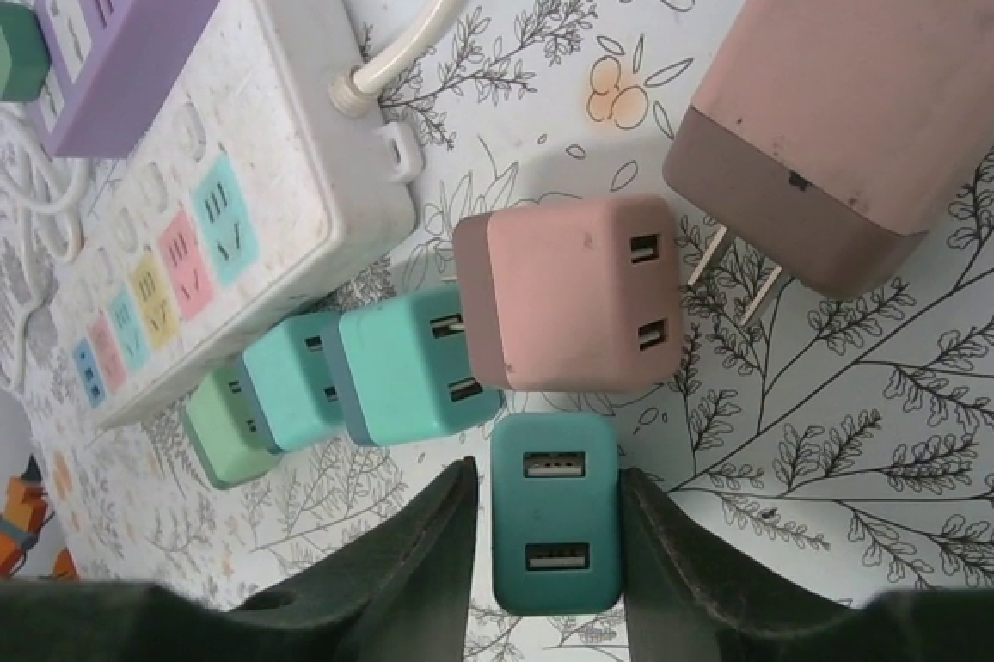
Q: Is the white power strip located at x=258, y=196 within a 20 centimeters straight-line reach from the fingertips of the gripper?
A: Yes.
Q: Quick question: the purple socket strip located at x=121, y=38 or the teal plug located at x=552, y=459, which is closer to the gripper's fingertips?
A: The teal plug.
